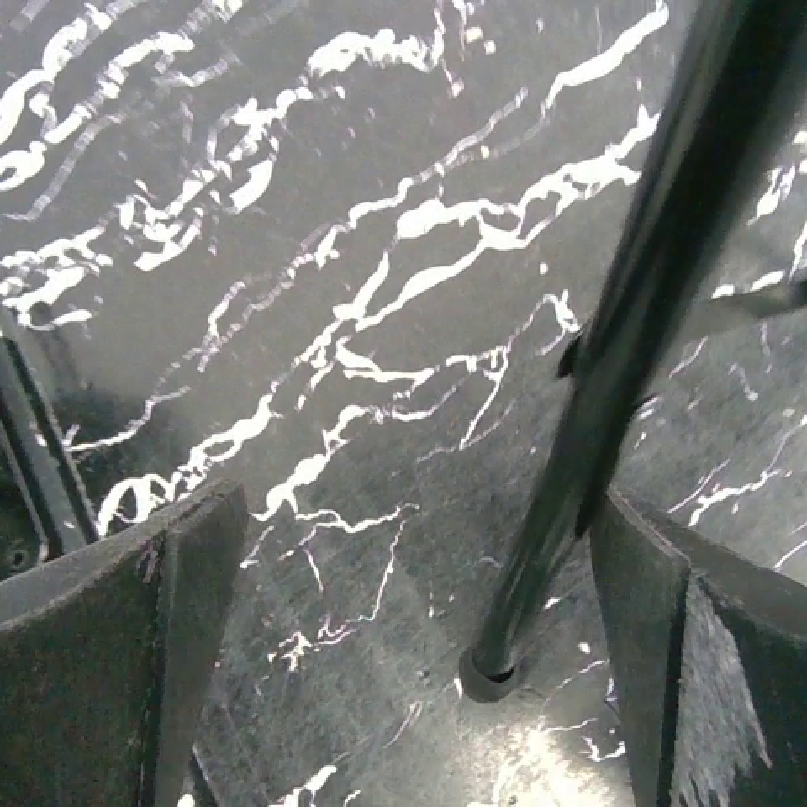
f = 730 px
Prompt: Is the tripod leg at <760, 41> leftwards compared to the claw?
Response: No

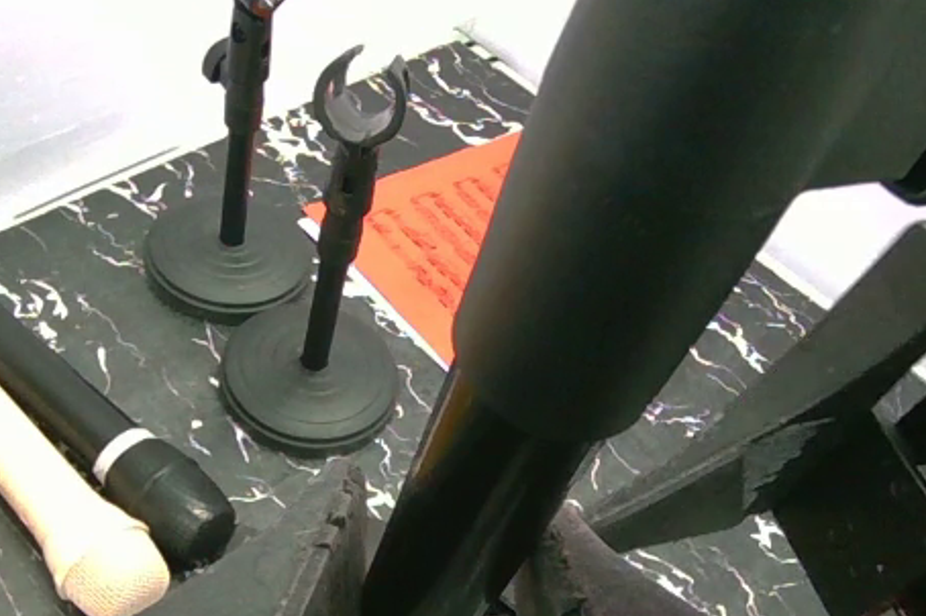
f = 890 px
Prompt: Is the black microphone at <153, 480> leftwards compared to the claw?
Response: Yes

